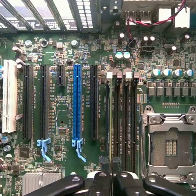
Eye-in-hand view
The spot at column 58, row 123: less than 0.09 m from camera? no
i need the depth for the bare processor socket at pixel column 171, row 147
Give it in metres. 0.195 m
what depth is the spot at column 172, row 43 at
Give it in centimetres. 20.2 cm
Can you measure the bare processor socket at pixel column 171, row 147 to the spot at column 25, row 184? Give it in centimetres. 18.4 cm
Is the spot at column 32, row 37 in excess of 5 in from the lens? yes
